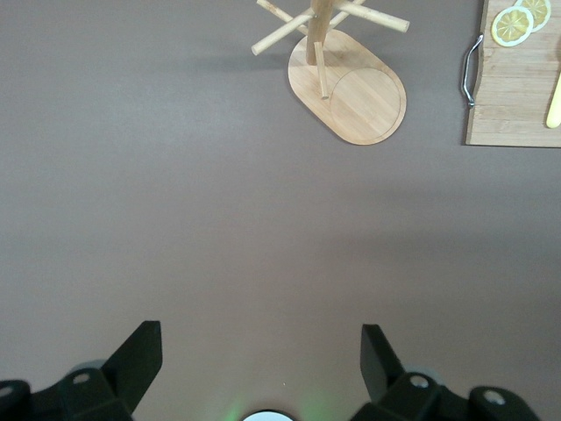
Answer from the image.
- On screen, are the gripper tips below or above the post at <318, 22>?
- Below.
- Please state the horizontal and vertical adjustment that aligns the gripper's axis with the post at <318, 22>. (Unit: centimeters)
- 4.9 cm to the right and 25.5 cm up.
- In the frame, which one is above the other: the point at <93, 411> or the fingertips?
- The fingertips.
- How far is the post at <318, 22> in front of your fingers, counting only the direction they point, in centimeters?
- ~23.3 cm.
